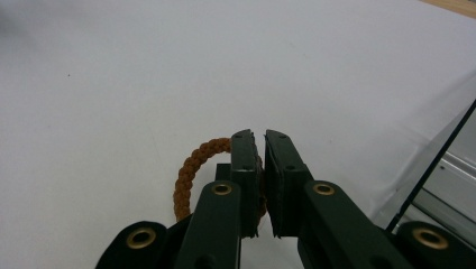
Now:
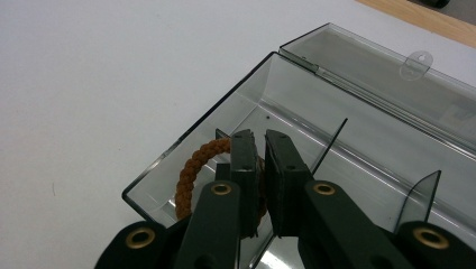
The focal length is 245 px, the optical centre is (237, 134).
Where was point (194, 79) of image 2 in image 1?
[345, 115]
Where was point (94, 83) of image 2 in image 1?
[243, 111]
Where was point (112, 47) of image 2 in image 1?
[253, 75]
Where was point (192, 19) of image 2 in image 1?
[327, 49]
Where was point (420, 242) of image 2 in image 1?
on the gripper
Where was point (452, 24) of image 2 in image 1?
out of view
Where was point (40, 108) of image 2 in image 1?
[196, 133]
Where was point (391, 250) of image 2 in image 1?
on the gripper
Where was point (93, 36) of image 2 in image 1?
[233, 63]
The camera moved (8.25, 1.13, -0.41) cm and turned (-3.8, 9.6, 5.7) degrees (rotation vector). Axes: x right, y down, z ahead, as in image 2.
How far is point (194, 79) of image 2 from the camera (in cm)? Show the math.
Match in image 1: (345, 115)
Lens distortion: small
With the camera's turn undone = (345, 115) rotated by (3.8, -9.6, -5.7) degrees = (297, 92)
Parallax in x = 297 - 194 = 103 px
Pixels from centre = 297 - 237 = 60 px
Depth = (focal length * move right - pixels from centre * move ahead) / parallax = (245 * 8.25 - 60 * (-0.41)) / 103 = (2021.25 - (-24.6)) / 103 = 2045.85 / 103 = 19.9 cm
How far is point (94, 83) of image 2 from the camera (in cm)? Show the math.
Match in image 1: (243, 111)
Lens distortion: small
With the camera's turn undone = (243, 111) rotated by (3.8, -9.6, -5.7) degrees = (198, 96)
Parallax in x = 198 - 94 = 104 px
Pixels from centre = 198 - 237 = -39 px
Depth = (focal length * move right - pixels from centre * move ahead) / parallax = (245 * 8.25 - (-39) * (-0.41)) / 104 = (2021.25 - 15.99) / 104 = 2005.26 / 104 = 19.3 cm
